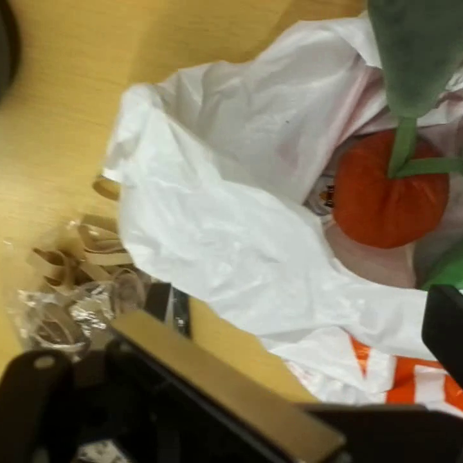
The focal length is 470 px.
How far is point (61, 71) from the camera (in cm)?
38.6
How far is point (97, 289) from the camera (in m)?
0.43
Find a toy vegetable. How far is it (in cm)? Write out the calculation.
Location: (388, 193)
Edge pixels: (340, 157), (429, 232)
Apparent size = √((429 - 340)² + (232 - 157)²) = 116 px
Physical size ≈ 8.3 cm
Depth = focal length × physical size / apparent size = 470 × 8.3 / 116 = 33.6 cm
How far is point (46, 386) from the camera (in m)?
0.10
